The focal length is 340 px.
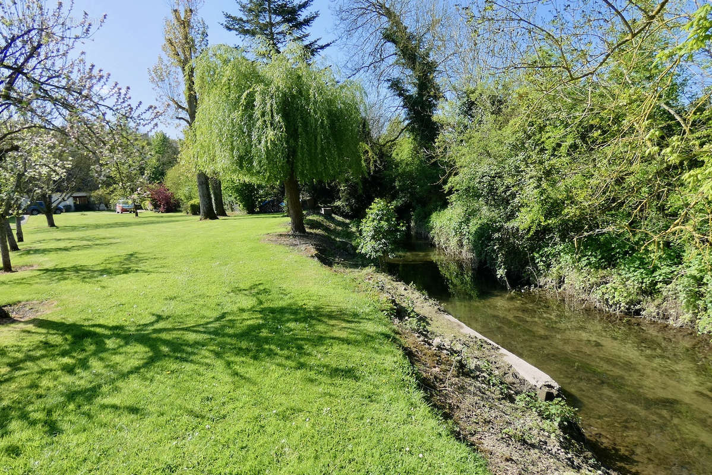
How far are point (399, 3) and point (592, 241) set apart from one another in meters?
17.2

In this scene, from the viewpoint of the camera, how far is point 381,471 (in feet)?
9.98

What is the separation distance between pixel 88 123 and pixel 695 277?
456 inches

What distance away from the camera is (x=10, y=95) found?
5.23 metres

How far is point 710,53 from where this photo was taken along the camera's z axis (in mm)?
5719

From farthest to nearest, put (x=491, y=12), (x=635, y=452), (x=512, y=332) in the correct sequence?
(x=512, y=332), (x=491, y=12), (x=635, y=452)

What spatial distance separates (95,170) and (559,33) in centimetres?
937

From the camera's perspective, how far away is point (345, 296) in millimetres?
7039

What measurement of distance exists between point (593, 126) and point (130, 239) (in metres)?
18.0

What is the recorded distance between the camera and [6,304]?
22.6ft

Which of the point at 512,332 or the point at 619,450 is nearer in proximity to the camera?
the point at 619,450

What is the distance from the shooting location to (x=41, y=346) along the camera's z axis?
16.6ft

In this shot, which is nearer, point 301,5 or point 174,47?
point 174,47

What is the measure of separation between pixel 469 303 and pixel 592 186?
14.4ft

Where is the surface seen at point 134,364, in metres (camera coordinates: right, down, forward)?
(-2.98, 1.71, 4.52)

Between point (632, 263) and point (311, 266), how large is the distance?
7.78 metres

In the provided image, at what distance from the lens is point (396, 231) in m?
10.9

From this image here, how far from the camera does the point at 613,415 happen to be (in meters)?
4.93

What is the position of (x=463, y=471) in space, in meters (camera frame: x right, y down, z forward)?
(0.98, 2.14, 3.08)

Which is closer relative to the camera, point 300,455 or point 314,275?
point 300,455

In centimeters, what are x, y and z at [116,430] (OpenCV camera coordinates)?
(-241, 194, 339)

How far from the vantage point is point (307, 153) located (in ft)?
37.8

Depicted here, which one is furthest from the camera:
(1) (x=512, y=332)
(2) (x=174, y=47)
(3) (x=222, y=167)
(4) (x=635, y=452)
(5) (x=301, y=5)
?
(5) (x=301, y=5)
